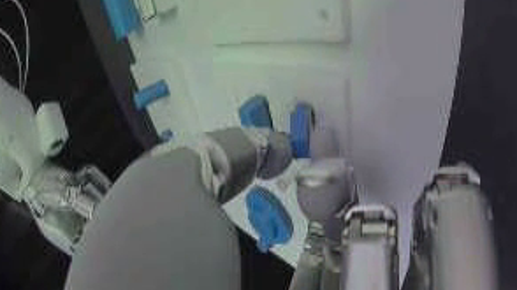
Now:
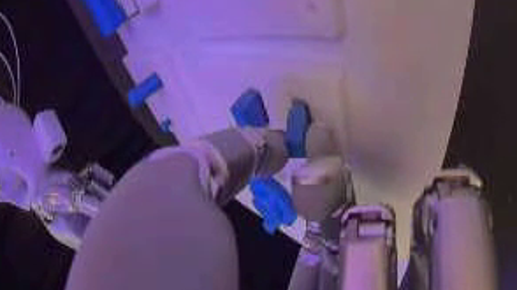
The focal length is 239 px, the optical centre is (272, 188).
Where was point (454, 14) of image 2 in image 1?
[446, 22]
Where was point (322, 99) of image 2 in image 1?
[327, 102]
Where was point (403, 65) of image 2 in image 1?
[402, 70]
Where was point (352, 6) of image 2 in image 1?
[358, 15]
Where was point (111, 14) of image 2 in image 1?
[126, 17]
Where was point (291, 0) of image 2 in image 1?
[304, 8]
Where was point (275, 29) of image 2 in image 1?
[287, 34]
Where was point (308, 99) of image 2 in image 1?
[313, 102]
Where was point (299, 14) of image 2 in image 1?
[311, 21]
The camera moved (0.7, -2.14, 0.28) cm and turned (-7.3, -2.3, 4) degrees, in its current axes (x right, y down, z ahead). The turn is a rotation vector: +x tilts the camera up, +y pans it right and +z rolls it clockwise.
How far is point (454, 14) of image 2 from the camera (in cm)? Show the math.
In image 1: (446, 22)
Lens distortion: too large to triangulate
Estimated depth ≈ 6.6 cm
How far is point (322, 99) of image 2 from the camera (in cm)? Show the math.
In image 1: (327, 102)
Lens distortion: too large to triangulate
Estimated depth ≈ 13.2 cm
